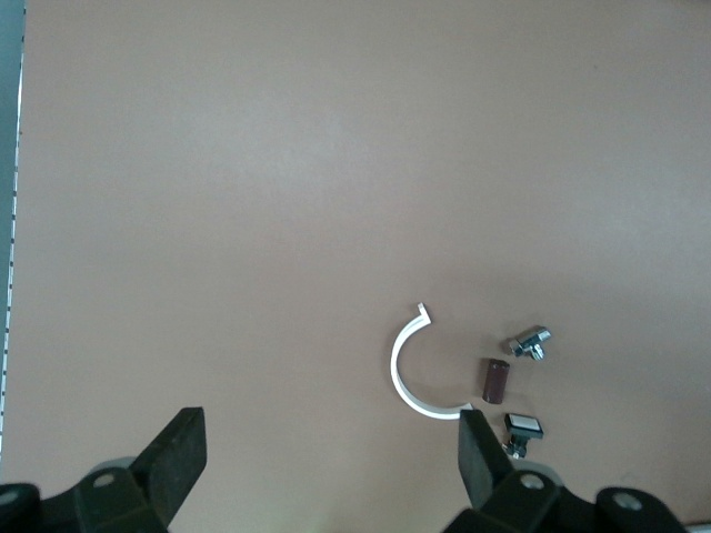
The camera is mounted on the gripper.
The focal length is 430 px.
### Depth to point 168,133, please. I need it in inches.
26.0in

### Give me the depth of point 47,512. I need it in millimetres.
102mm

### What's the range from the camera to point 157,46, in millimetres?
642mm

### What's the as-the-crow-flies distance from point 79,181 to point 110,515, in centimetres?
74.0cm

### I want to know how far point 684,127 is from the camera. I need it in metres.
0.577m

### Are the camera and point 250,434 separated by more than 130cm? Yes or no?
No

